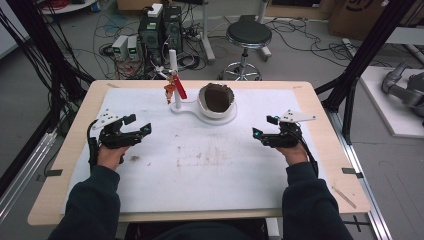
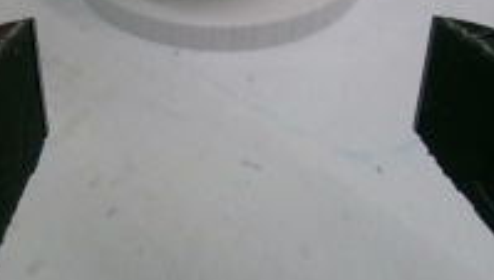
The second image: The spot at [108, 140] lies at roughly 21.5 centimetres from the camera.
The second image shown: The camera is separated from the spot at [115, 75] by 23.8 centimetres.
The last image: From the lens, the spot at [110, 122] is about 22.1 centimetres away.
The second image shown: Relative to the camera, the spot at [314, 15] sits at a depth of 26.0 centimetres.
